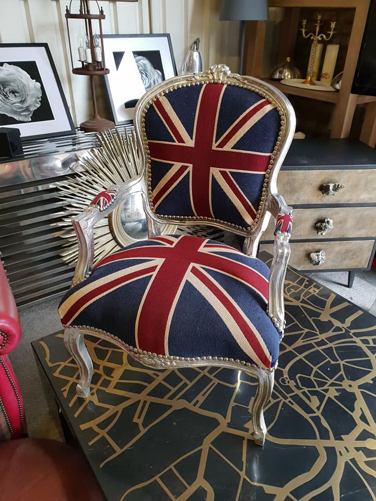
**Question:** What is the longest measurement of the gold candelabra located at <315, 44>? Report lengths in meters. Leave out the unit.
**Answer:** 0.33

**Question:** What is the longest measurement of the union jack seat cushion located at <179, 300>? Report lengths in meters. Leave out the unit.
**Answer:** 0.55

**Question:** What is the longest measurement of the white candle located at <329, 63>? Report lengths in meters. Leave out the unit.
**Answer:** 0.19

